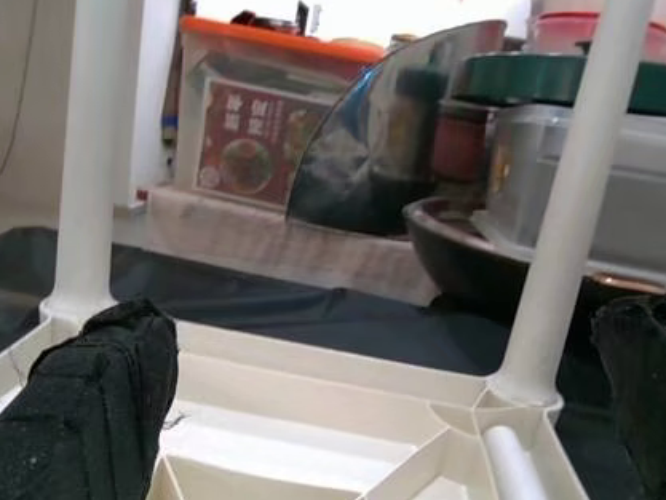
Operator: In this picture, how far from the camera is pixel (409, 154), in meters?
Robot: 1.053 meters
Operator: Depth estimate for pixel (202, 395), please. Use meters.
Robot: 0.438 meters
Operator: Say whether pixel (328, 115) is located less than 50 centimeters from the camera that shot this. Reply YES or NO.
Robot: NO
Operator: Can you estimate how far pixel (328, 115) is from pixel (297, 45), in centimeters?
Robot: 12.1 centimeters
